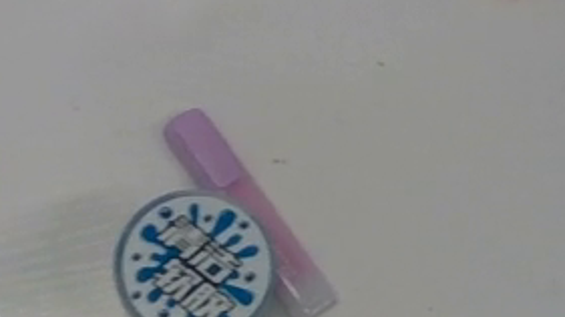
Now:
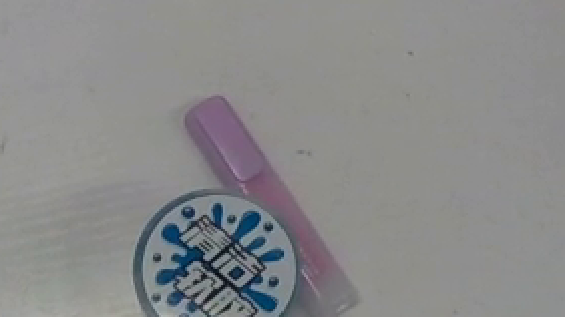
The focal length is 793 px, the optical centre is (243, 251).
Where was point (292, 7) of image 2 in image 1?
[265, 23]
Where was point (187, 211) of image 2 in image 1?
[165, 212]
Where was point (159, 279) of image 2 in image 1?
[139, 277]
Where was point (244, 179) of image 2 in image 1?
[222, 186]
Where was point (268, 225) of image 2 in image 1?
[243, 223]
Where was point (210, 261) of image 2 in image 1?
[187, 259]
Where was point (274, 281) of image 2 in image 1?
[250, 276]
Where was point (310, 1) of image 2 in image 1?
[282, 17]
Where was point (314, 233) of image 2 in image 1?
[292, 237]
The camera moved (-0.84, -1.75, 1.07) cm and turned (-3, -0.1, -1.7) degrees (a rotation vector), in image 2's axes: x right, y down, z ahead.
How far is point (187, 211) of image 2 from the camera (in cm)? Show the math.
In image 1: (165, 212)
Lens distortion: small
With the camera's turn undone = (165, 212) rotated by (3, 0.1, 1.7) degrees = (168, 168)
Parallax in y = 168 − 211 = -43 px
Pixels from centre = 168 − 251 = -83 px
Depth = (focal length × move down − pixels from centre × move ahead) ÷ parallax = (793 × (-1.75) − (-83) × 1.07) ÷ (-43) = (-1387.75 − (-88.81)) ÷ (-43) = -1298.94 ÷ (-43) = 30.2 cm
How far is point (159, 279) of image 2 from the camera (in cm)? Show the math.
In image 1: (139, 277)
Lens distortion: small
With the camera's turn undone = (139, 277) rotated by (3, 0.1, 1.7) degrees = (140, 232)
Parallax in y = 232 − 279 = -47 px
Pixels from centre = 232 − 251 = -19 px
Depth = (focal length × move down − pixels from centre × move ahead) ÷ parallax = (793 × (-1.75) − (-19) × 1.07) ÷ (-47) = (-1387.75 − (-20.33)) ÷ (-47) = -1367.42 ÷ (-47) = 29.1 cm
